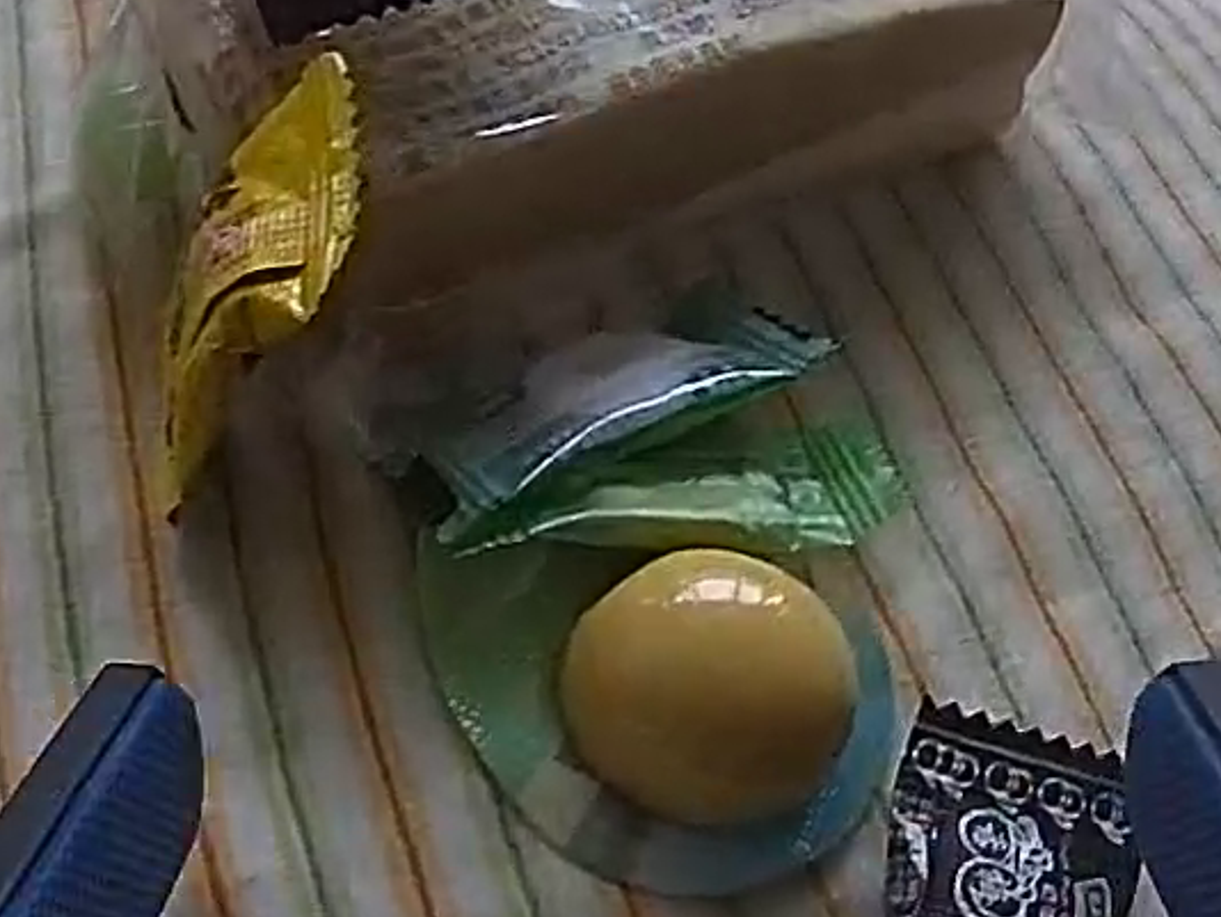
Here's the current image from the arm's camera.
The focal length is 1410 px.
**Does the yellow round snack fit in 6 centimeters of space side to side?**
Yes.

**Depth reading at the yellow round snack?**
13 centimeters.

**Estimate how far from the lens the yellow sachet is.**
12 centimeters.

